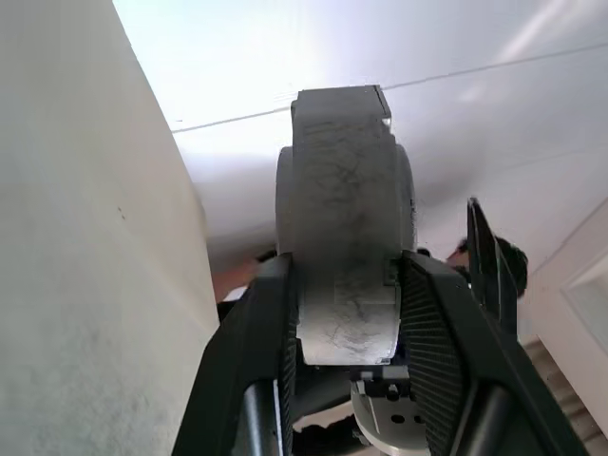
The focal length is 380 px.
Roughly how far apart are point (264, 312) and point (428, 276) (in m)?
0.04

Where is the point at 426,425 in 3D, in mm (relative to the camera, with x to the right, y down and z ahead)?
(26, 41, 79)

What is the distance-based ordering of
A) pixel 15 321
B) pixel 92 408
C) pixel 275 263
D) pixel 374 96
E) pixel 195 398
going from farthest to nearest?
pixel 92 408 > pixel 15 321 > pixel 374 96 > pixel 275 263 > pixel 195 398

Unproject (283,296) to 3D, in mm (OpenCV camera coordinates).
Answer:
(-4, 13, 76)

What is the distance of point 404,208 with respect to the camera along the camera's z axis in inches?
4.08

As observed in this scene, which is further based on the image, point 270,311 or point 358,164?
point 358,164

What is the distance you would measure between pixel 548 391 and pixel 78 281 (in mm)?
254

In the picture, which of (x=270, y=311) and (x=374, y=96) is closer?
(x=270, y=311)

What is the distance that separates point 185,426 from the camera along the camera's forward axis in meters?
0.06

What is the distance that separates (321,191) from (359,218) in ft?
0.04

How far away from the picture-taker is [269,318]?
7.0cm

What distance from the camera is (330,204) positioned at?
101 millimetres

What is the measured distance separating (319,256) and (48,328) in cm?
17.2

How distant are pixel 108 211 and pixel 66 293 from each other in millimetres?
122

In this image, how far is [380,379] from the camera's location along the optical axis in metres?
0.18

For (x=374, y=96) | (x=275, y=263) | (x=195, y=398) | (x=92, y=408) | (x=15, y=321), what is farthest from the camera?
(x=92, y=408)

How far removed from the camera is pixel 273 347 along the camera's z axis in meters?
0.07

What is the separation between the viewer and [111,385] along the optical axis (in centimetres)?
24.4

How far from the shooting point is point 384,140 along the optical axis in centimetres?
10.7

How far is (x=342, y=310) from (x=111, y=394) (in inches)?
8.34

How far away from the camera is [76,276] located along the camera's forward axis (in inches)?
9.26

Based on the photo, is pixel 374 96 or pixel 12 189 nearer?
pixel 374 96

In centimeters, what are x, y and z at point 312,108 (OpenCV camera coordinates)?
(0.2, -3.7, 11.3)
